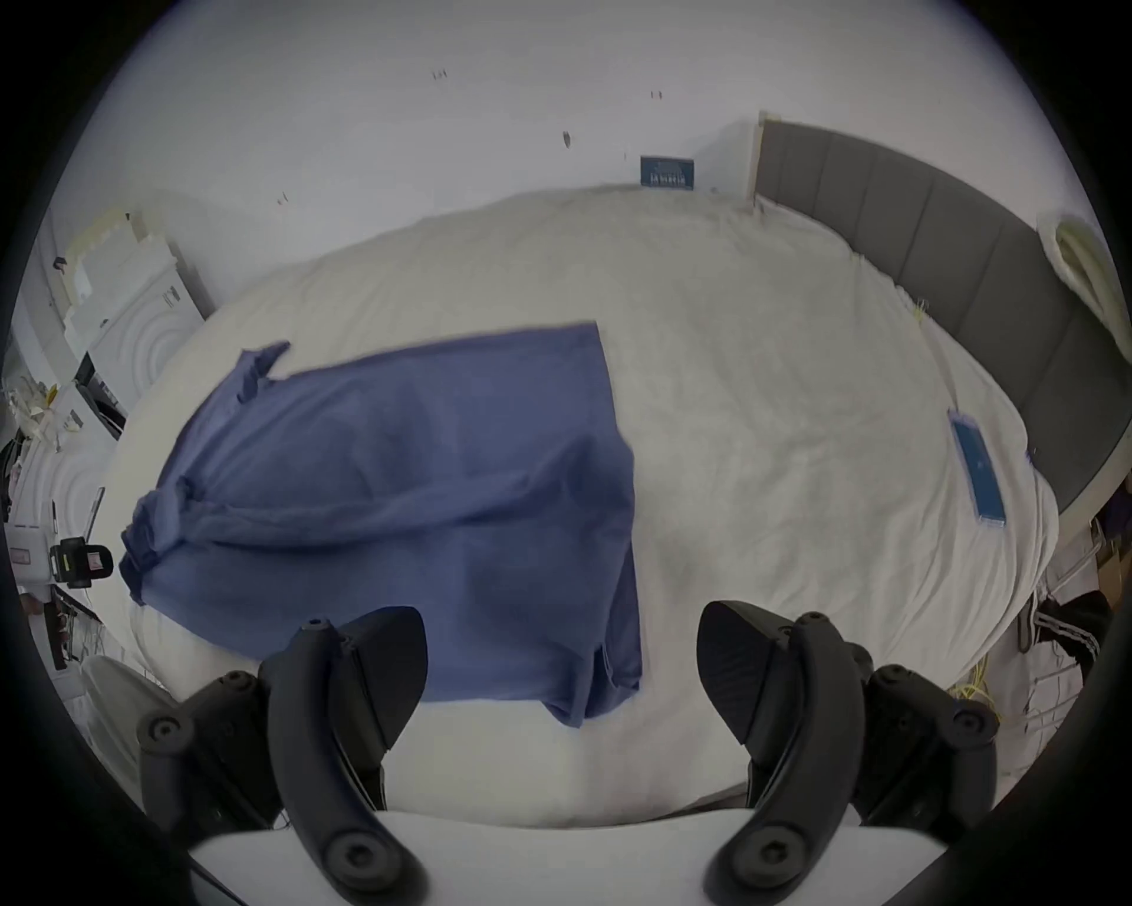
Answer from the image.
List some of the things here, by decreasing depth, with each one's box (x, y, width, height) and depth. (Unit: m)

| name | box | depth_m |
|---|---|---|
| blue rectangular box | [640, 156, 54, 33] | 0.779 |
| blue shirt | [120, 324, 521, 402] | 0.231 |

